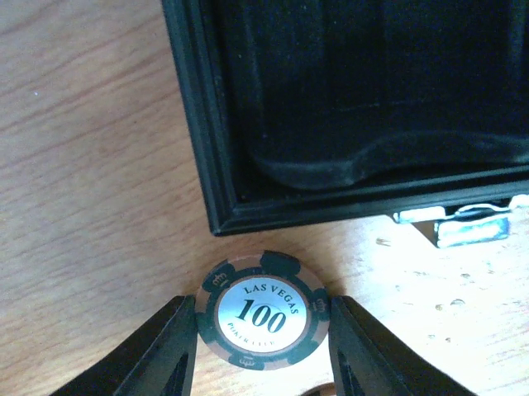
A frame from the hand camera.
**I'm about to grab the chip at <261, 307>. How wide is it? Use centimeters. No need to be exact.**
4 cm

